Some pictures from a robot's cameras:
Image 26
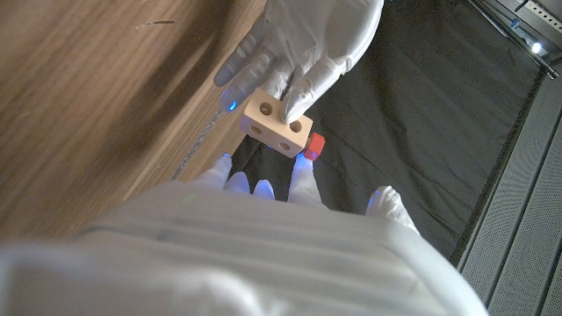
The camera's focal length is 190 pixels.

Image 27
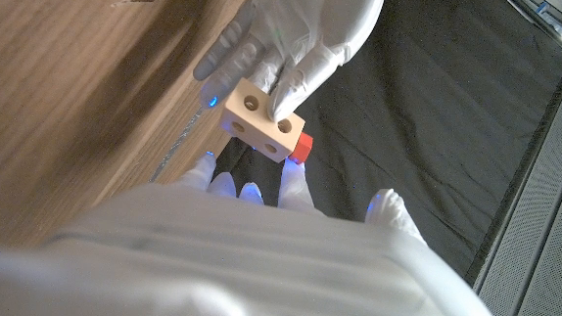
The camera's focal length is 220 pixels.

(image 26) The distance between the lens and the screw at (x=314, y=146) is 7.3 inches.
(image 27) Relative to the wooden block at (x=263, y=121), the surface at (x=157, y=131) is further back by 3.9 inches.
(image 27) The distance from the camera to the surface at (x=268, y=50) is 8.6 inches.
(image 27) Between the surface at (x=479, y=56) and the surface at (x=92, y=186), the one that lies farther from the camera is the surface at (x=479, y=56).
